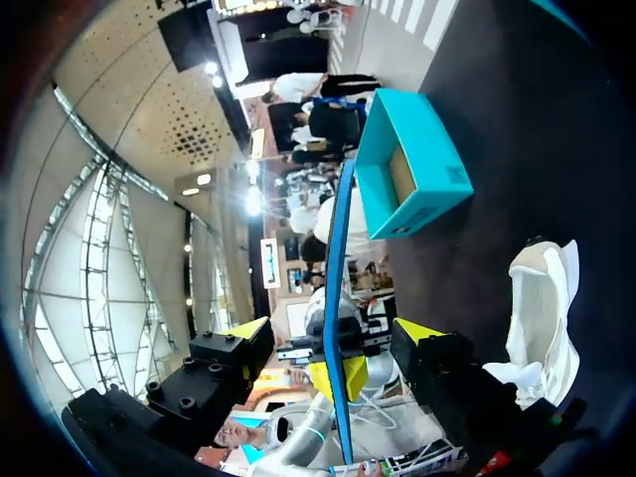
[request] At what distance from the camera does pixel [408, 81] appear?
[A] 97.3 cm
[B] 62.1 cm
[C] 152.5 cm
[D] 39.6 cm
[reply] [C]
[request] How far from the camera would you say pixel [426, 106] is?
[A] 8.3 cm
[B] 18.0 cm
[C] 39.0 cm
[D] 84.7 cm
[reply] [C]
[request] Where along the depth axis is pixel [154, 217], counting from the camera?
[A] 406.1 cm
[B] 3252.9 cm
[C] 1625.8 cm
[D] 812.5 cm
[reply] [A]
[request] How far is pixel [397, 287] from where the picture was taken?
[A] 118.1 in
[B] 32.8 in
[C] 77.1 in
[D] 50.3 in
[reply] [B]
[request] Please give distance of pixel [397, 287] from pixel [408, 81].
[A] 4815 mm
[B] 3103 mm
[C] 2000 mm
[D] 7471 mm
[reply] [C]
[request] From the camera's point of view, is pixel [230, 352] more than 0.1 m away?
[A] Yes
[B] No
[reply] [B]
